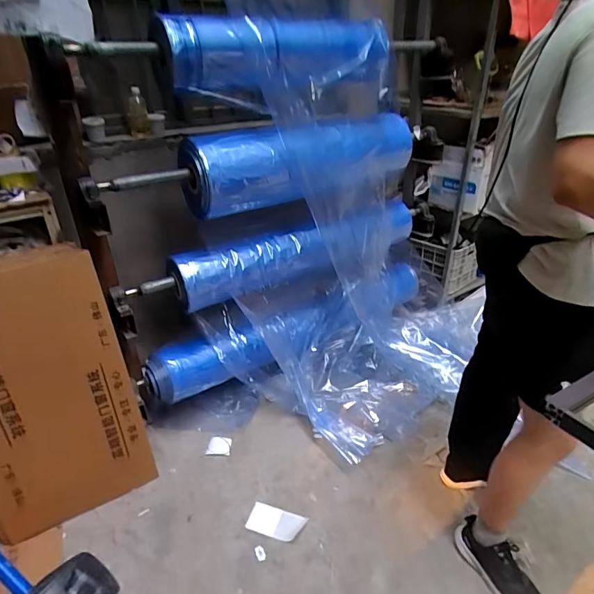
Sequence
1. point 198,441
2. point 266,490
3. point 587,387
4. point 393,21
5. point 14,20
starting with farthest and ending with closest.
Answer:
point 393,21
point 198,441
point 266,490
point 14,20
point 587,387

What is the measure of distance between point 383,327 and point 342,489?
2.711 ft

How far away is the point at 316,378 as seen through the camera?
2072 mm

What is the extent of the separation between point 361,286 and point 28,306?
4.460 feet

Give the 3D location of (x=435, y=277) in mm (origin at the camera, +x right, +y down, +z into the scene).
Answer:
(846, -117, 2581)

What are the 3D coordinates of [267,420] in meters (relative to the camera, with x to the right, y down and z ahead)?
(-0.131, 0.548, 1.877)

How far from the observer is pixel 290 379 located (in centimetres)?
194.5

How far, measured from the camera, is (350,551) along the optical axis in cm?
138.4

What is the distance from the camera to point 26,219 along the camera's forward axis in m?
1.337

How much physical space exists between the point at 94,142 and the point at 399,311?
1.818 m

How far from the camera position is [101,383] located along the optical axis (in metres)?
1.425

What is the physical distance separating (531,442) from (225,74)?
1.549 m

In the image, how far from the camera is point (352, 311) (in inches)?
84.59

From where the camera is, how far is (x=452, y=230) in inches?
97.54

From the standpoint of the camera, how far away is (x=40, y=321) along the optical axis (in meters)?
1.284

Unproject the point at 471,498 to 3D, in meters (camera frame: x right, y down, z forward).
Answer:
(0.649, 0.750, 1.576)

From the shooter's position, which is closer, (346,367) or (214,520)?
(214,520)

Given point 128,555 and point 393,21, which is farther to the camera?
point 393,21

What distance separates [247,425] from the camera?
1.857 m

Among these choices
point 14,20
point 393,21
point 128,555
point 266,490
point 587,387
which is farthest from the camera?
point 393,21

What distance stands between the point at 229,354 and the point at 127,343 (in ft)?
1.395

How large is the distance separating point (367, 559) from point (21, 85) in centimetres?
183.3

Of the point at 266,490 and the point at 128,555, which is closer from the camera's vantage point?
the point at 128,555
